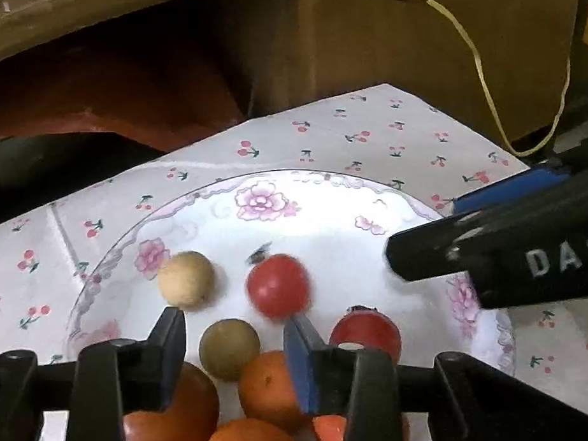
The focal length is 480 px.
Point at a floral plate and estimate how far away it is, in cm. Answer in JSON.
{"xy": [363, 211], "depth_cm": 23.2}
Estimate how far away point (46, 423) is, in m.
0.19
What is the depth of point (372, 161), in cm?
29.9
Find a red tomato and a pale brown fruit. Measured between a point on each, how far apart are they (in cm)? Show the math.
Red tomato: pixel (278, 286), depth ~ 20.4 cm
Pale brown fruit: pixel (186, 280), depth ~ 21.1 cm
Difference in the image plane ~ 4.1 cm
Depth difference = 21.1 - 20.4 = 0.7 cm
Straight-line distance = sqrt(difference in the image plane**2 + depth difference**2) = sqrt(4.1**2 + 0.7**2) = 4.2 cm
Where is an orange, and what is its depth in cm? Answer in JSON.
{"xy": [269, 391], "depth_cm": 16.0}
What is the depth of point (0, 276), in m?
0.26
